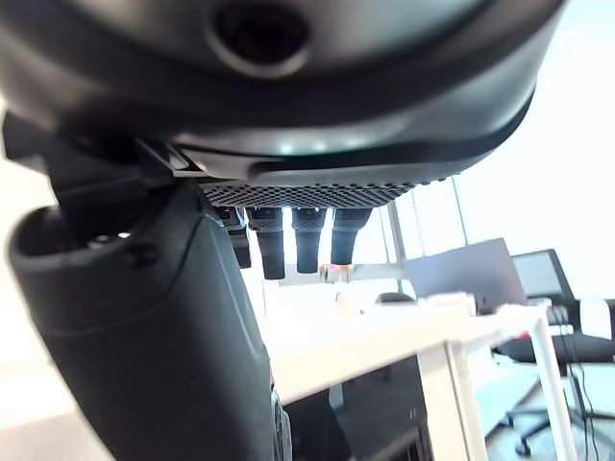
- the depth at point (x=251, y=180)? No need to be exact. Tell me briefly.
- Depth: 0.07 m.
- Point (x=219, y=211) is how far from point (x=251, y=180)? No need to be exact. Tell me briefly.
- About 0.06 m, straight-line.
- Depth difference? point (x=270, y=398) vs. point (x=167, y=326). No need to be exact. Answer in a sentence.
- Depth difference is 0.03 m.
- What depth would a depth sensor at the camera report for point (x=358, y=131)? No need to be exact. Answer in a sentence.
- It's about 0.05 m away.
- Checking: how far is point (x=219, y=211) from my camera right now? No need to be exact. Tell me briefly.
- Somewhere near 0.13 m.
